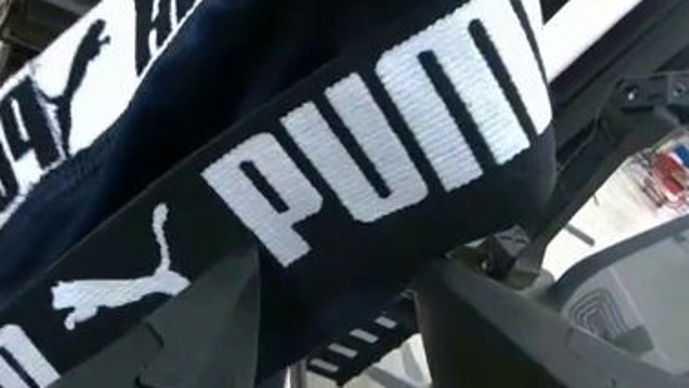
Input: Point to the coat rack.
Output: no coat rack visible
Input: wrist cam says up or down from the tool axis for the white-lettered waistband at pixel <390, 148>?
Output: up
